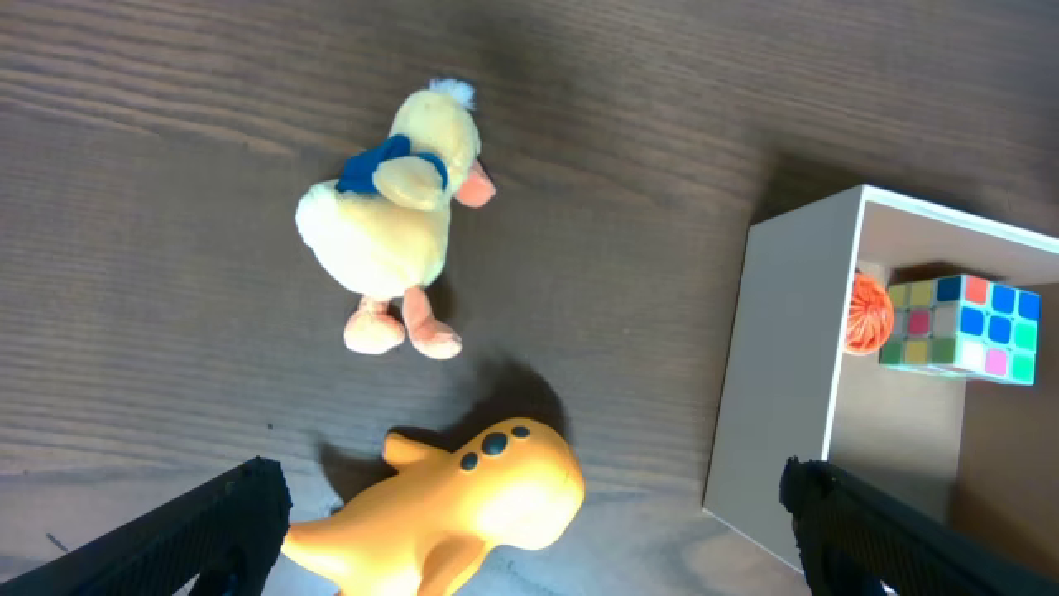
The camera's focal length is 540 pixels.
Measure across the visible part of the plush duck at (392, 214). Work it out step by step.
Real size: about 14.2 cm
Edges: (363, 351), (418, 92)
Apparent size = sqrt((418 - 363)^2 + (351 - 92)^2) = 265 px
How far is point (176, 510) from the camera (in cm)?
7.2
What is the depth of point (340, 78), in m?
0.323
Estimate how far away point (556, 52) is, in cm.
34.7
